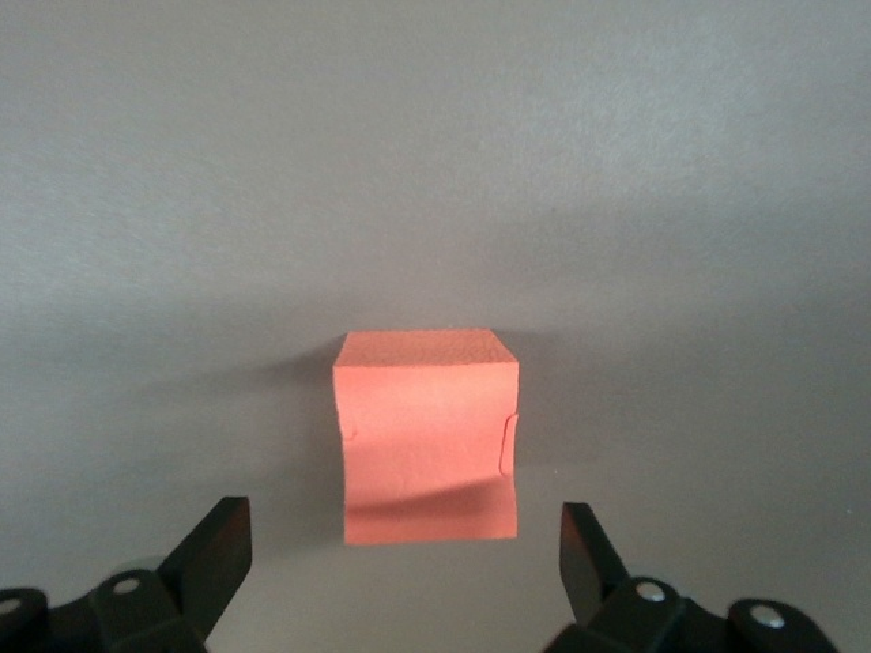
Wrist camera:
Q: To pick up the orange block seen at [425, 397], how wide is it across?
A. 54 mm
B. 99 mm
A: A
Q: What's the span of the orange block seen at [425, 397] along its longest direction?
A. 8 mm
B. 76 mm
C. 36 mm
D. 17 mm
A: B
